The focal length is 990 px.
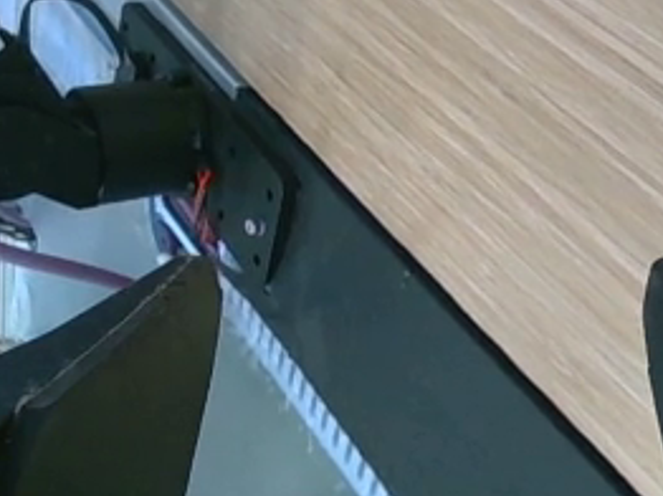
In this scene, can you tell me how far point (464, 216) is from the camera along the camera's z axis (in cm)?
37.8

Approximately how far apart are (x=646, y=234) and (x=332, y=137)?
0.180m

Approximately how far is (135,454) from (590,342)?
9.79 inches

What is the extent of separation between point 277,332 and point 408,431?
0.111 metres

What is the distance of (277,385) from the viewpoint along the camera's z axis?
531 mm

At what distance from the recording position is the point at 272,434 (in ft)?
1.796

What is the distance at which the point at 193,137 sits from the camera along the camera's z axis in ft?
1.707

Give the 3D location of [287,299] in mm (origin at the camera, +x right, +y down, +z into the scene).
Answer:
(-21, 25, 505)

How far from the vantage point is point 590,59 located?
307 mm

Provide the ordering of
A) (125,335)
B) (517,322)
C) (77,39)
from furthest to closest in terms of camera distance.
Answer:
(77,39) → (517,322) → (125,335)

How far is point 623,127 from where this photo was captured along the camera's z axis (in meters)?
0.302

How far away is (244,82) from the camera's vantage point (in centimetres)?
51.1

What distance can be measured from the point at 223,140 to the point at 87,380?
0.422 meters

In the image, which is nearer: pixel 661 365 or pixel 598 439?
pixel 661 365

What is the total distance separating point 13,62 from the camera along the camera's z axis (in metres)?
0.459

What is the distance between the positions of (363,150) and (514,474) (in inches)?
5.83

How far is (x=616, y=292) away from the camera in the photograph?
1.050 feet

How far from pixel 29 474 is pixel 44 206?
0.762 metres

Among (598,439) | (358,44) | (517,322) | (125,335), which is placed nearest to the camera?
(125,335)

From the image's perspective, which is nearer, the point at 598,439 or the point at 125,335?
the point at 125,335

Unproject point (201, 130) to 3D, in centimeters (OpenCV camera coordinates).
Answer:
(-6.6, -6.2, 52.1)

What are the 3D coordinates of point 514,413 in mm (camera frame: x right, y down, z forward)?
(69, 62, 373)

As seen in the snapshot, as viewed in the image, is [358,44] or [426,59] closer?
[426,59]
